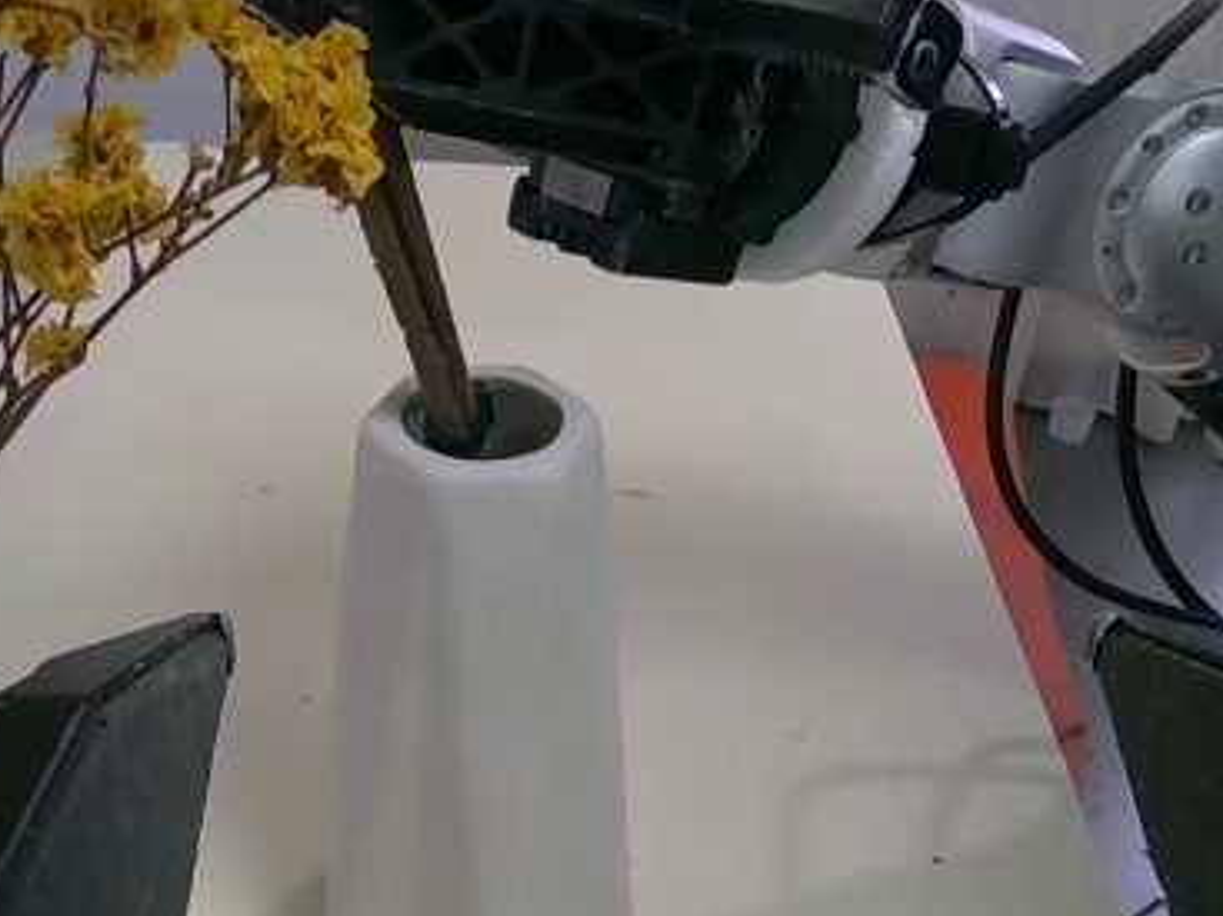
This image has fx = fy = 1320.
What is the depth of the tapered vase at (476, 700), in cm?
27.1
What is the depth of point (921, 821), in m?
0.358
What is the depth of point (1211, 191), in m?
0.267
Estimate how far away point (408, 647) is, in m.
0.250
